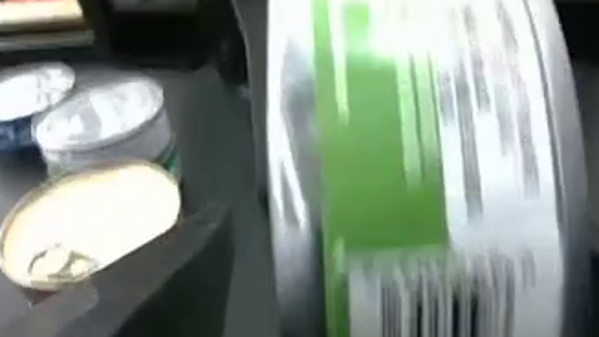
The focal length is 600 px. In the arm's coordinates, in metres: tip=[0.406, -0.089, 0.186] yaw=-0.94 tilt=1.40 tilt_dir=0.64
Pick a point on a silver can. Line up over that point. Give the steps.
Silver can: pixel (427, 156)
Going straight down, the gripper lands at: (384, 227)
Offset right in the image ≈ 0.004 m
Offset up in the image ≈ -0.024 m, after correcting for the viewing angle (in raw pixels, the point is above the landing spot)
Image right, in the arm's axes = (cos(yaw), sin(yaw)) = (cos(-0.94), sin(-0.94)) = (0.590, -0.808)
Image up, in the arm's axes = (-sin(yaw), cos(yaw)) = (0.808, 0.590)
Move = offset right * image right + offset up * image up = 0.004 * (0.590, -0.808) + (-0.024) * (0.808, 0.590) = (-0.017, -0.017) m
Target = tip + move = (0.406, -0.089) + (-0.017, -0.017) = (0.389, -0.106) m
Length of the move = sqrt((-0.017)^2 + (-0.017)^2) = 0.024 m
Lined up to begin with (within 0.02 m)? 0.024 >= 0.02, so no
